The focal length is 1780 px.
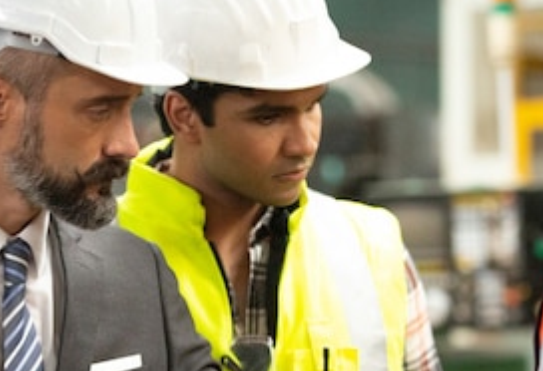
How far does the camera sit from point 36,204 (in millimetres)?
2125

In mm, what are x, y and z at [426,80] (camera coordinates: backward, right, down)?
(-16555, 1421, -961)

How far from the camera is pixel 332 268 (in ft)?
8.06

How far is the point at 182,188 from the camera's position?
2.45m

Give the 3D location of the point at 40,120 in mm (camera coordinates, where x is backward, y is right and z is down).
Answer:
(-2135, -278, -78)

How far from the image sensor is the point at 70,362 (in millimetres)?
2094

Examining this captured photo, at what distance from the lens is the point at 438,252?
5862 millimetres

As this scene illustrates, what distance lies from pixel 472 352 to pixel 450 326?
46 centimetres

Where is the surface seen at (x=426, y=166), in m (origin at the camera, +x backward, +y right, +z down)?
(-11.46, 0.99, -0.12)

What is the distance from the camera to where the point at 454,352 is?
5.34 m

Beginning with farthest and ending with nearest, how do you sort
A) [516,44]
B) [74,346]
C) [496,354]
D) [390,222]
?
[516,44] → [496,354] → [390,222] → [74,346]

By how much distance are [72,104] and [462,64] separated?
7.26 metres

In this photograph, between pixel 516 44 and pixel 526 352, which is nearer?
pixel 526 352

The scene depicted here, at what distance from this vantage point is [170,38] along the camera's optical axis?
2.52m

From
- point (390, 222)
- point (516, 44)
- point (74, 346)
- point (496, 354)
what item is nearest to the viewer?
point (74, 346)

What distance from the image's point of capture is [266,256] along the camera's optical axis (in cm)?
248

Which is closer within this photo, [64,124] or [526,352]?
[64,124]

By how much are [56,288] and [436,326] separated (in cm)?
374

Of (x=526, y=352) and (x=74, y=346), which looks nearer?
(x=74, y=346)

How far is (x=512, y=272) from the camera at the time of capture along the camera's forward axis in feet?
18.8

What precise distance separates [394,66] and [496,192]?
34.6 ft

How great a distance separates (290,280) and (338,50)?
0.35 metres

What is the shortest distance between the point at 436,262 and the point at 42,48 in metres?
3.82
